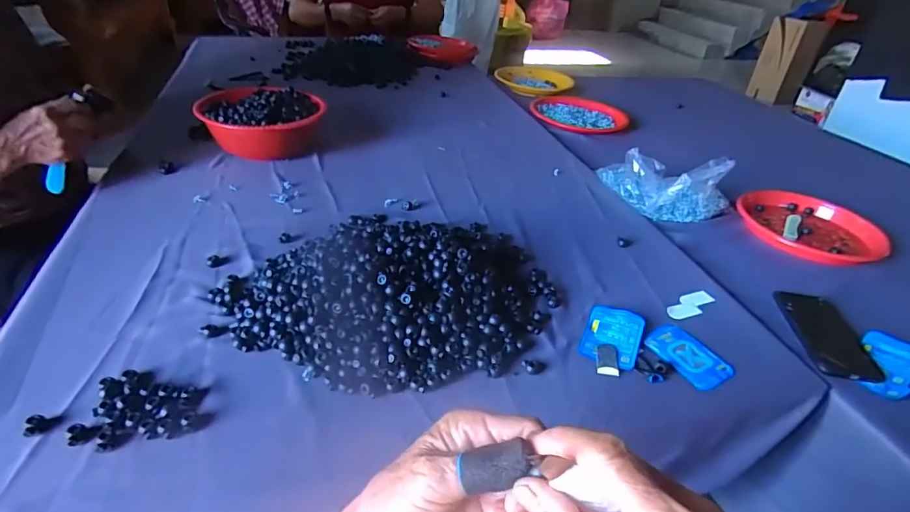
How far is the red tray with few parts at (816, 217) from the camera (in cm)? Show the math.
Edges: (735, 206), (891, 253)
Physical size across the view ≈ 29.3 cm
Size in the image = √((891 - 735)² + (253 - 206)²) = 163 px
Focal length ≈ 490 px
Depth = focal length · physical size / size in the image = 490 · 29.3 / 163 = 88.1 cm
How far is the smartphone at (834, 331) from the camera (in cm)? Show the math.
Edges: (774, 292), (884, 378)
Physical size across the view ≈ 18.6 cm
Size in the image = √((884 - 774)² + (378 - 292)²) = 140 px
Depth = focal length · physical size / size in the image = 490 · 18.6 / 140 = 65.1 cm
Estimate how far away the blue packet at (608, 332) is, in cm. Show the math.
Edges: (584, 329), (639, 348)
Physical size across the view ≈ 7.2 cm
Size in the image = √((639 - 584)² + (348 - 329)²) = 58 px
Depth = focal length · physical size / size in the image = 490 · 7.2 / 58 = 60.8 cm
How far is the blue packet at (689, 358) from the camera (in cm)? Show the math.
Edges: (654, 328), (721, 384)
Physical size across the view ≈ 10.5 cm
Size in the image = √((721 - 654)² + (384 - 328)²) = 87 px
Depth = focal length · physical size / size in the image = 490 · 10.5 / 87 = 59.1 cm
